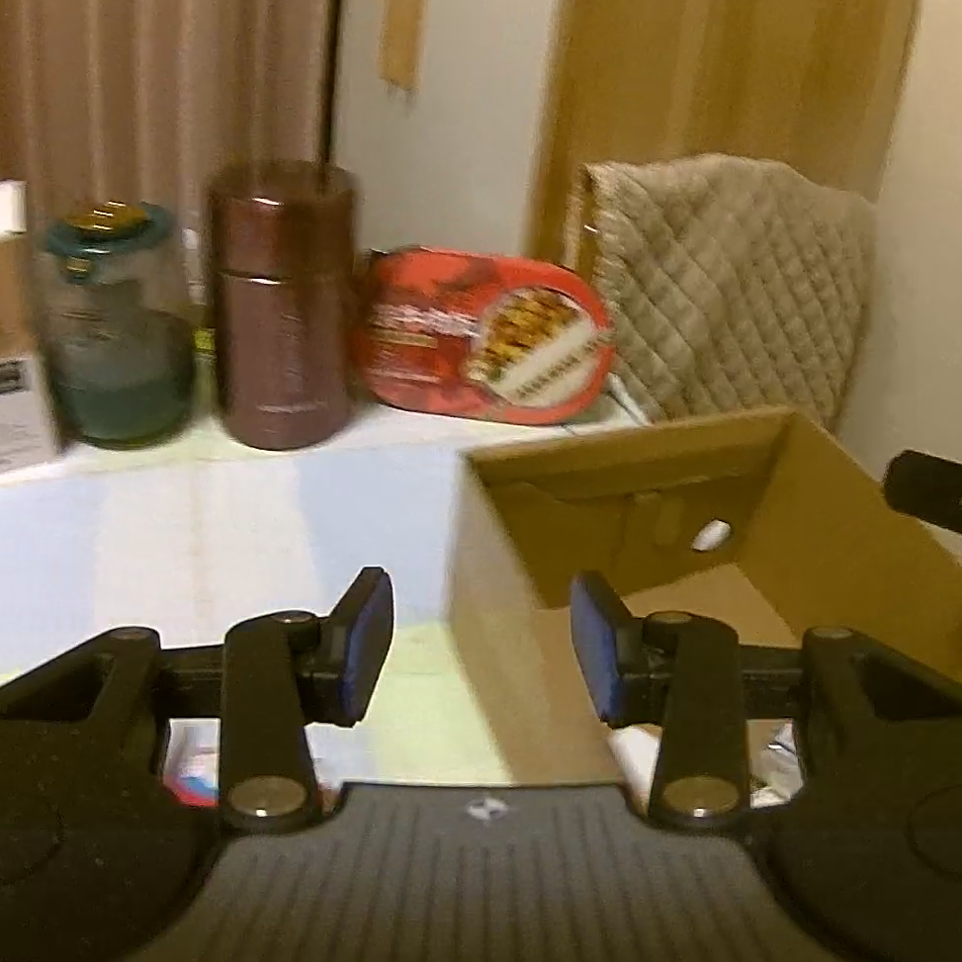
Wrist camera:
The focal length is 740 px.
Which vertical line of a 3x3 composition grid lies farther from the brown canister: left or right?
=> right
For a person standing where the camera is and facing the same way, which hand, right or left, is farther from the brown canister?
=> right
